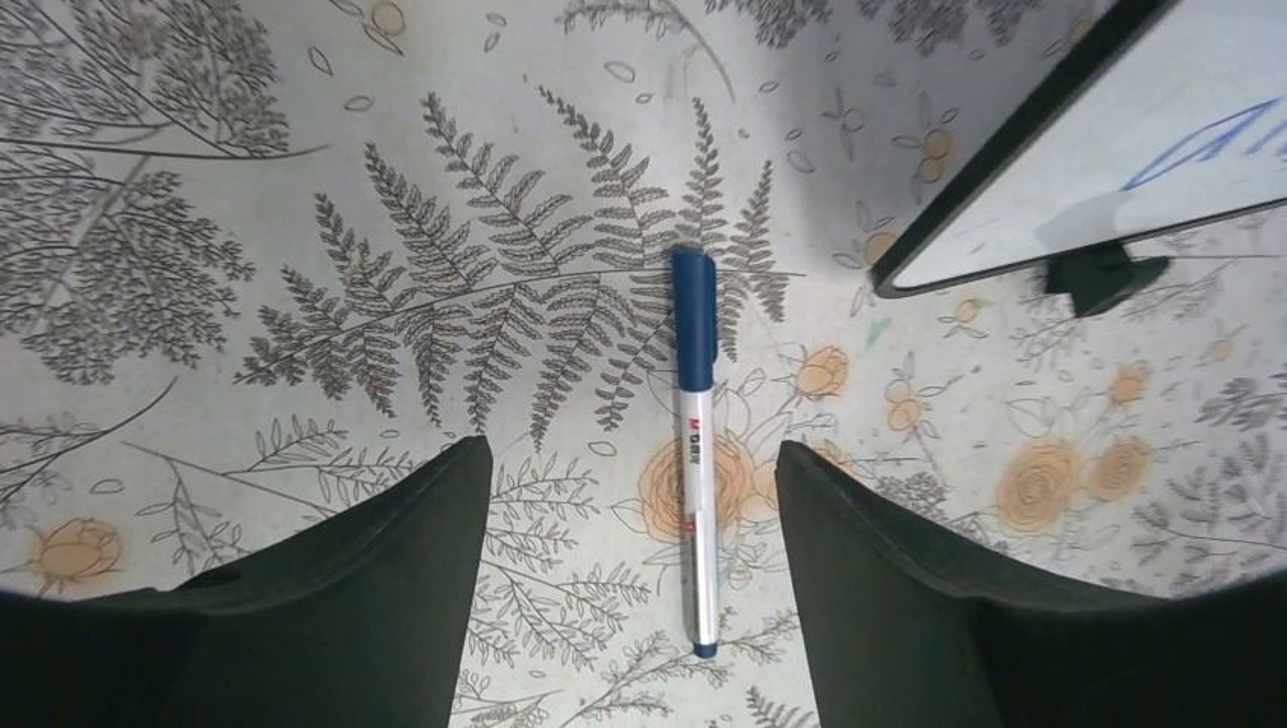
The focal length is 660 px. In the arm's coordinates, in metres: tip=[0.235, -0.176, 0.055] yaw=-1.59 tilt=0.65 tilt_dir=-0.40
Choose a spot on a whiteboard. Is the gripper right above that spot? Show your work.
Whiteboard: pixel (1160, 155)
Spot straight below the gripper: (592, 388)
Gap right in the picture ≈ 0.115 m
Gap up in the picture ≈ 0.066 m
Picture right, in the arm's axes = (cos(yaw), sin(yaw)) = (cos(-1.59), sin(-1.59)) = (-0.019, -1.000)
Picture up, in the arm's axes = (-sin(yaw), cos(yaw)) = (1.000, -0.019)
Move = gap right × picture right + gap up × picture up = 0.115 × (-0.019, -1.000) + 0.066 × (1.000, -0.019) = (0.064, -0.116) m
New position = tip + move = (0.235, -0.176) + (0.064, -0.116) = (0.299, -0.292) m
Distance to move = √(0.064² + (-0.116)²) = 0.132 m
Lined up (within 0.02 m)? 0.132 ≥ 0.02, so no
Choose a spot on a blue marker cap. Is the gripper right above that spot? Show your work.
Blue marker cap: pixel (694, 266)
Spot straight below the gripper: (592, 388)
Gap right in the picture ≈ 0.028 m
Gap up in the picture ≈ 0.037 m
Picture right, in the arm's axes = (cos(yaw), sin(yaw)) = (cos(-1.59), sin(-1.59)) = (-0.019, -1.000)
Picture up, in the arm's axes = (-sin(yaw), cos(yaw)) = (1.000, -0.019)
Move = gap right × picture right + gap up × picture up = 0.028 × (-0.019, -1.000) + 0.037 × (1.000, -0.019) = (0.036, -0.029) m
New position = tip + move = (0.235, -0.176) + (0.036, -0.029) = (0.271, -0.205) m
Distance to move = √(0.036² + (-0.029)²) = 0.046 m
Lined up (within 0.02 m)? 0.046 ≥ 0.02, so no
